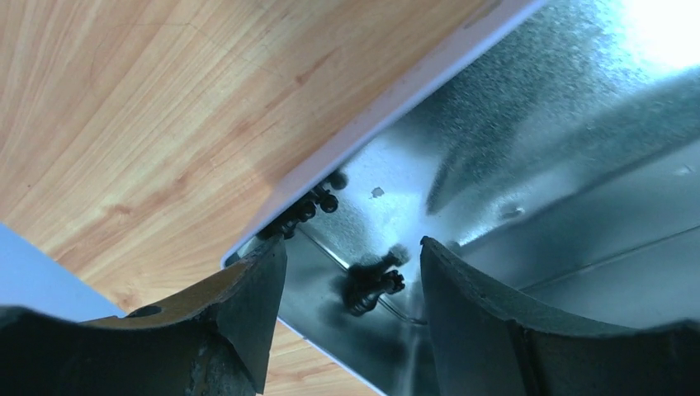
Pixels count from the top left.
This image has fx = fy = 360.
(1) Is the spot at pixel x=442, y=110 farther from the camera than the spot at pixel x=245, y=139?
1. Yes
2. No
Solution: 2. No
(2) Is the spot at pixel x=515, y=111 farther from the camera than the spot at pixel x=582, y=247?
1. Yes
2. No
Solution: 2. No
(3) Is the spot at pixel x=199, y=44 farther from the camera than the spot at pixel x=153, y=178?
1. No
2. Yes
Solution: 1. No
